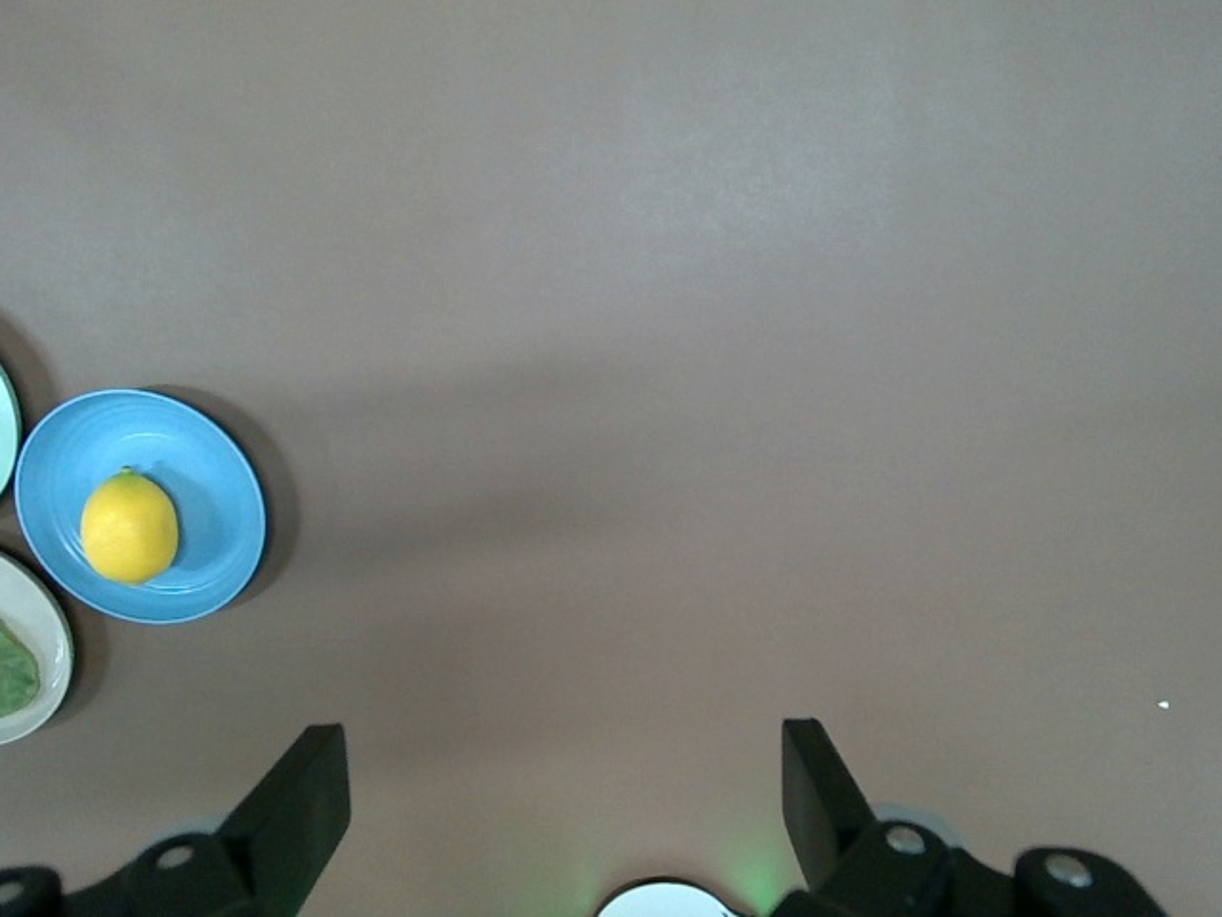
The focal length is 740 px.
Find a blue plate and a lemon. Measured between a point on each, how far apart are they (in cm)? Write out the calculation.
Blue plate: at (104, 430), depth ≈ 58.6 cm
Lemon: at (128, 520), depth ≈ 55.6 cm
Gap across the image ≈ 8.0 cm
Depth gap = 58.6 − 55.6 = 3.0 cm
Distance = √(gap across the image² + depth gap²) = √(8.0² + 3.0²) = 8.5 cm
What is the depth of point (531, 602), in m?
0.635
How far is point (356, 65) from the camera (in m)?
0.531
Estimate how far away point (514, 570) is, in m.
0.628
